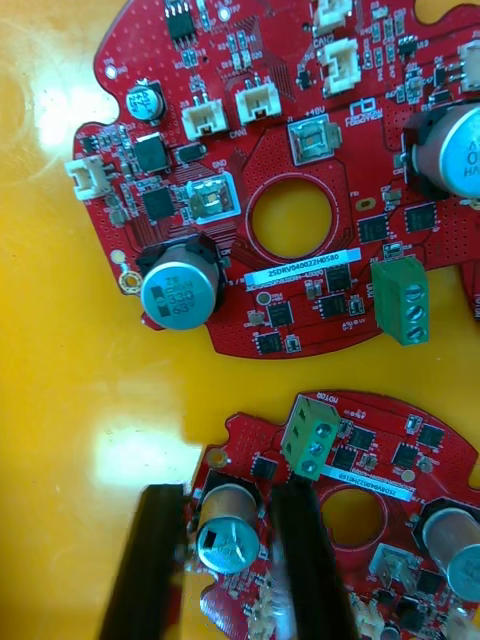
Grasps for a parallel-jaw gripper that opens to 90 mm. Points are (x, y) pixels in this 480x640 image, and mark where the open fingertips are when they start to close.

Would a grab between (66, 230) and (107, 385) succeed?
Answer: No

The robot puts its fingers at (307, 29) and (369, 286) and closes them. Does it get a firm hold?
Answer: No

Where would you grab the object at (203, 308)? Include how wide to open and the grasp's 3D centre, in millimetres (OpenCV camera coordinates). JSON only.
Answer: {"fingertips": [[104, 293], [271, 252]], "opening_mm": 42, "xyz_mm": [-11, -9, 93]}

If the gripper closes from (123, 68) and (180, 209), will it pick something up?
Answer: No

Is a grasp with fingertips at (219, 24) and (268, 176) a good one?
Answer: Yes

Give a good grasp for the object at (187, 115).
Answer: [[211, 31], [247, 181]]

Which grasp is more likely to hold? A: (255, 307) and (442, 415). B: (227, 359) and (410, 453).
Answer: B

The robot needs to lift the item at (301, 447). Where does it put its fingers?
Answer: [[254, 404], [361, 447]]

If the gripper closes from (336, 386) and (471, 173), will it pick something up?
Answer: No

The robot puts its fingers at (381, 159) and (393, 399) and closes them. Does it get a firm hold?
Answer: No

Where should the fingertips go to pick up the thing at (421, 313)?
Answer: [[328, 306], [462, 282]]

